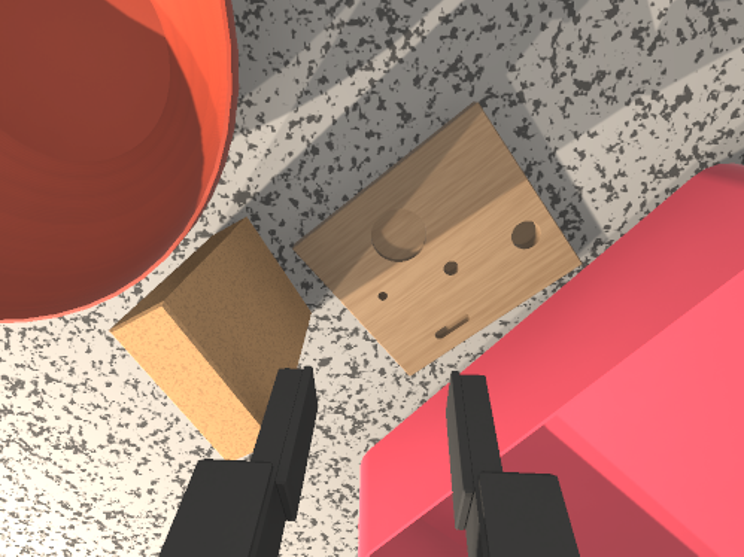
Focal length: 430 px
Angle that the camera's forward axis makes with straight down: 23°
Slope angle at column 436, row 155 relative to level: 0°
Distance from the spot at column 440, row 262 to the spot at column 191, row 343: 10.4 cm
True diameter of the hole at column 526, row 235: 1.2 cm
